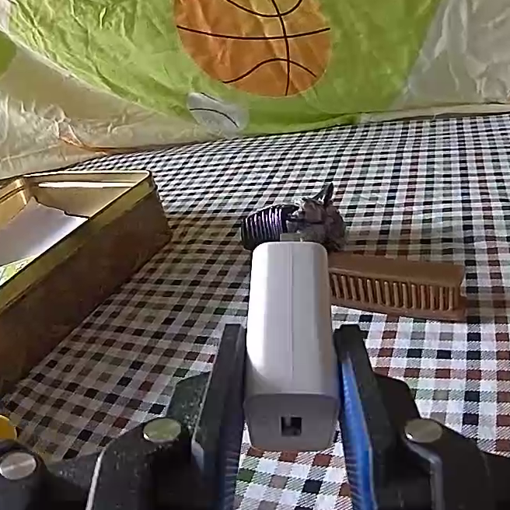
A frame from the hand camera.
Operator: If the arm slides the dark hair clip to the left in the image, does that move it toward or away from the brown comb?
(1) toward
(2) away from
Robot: (2) away from
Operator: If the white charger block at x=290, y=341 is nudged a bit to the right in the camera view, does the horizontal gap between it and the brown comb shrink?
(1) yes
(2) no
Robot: (1) yes
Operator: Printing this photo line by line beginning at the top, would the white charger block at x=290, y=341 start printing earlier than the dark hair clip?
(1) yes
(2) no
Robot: (2) no
